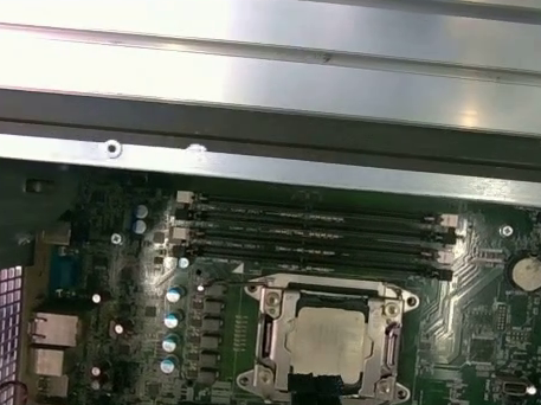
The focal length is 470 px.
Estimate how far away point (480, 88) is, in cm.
30.5
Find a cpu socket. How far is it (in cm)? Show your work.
Pixel: (323, 325)
Edge pixels: (257, 335), (399, 346)
Apparent size = √((399 − 257)² + (346 − 335)²) = 142 px
Physical size ≈ 8.4 cm
Depth = focal length × physical size ÷ apparent size = 470 × 8.4 ÷ 142 = 27.8 cm
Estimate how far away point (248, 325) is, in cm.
28.1
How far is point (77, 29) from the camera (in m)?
0.302
